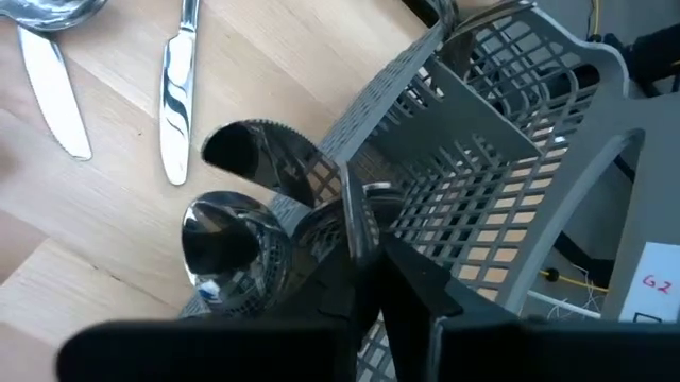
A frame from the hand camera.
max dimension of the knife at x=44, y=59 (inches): 3.1
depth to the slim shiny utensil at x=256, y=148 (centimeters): 10.2
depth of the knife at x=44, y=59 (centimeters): 21.0
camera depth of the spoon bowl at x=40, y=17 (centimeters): 20.0
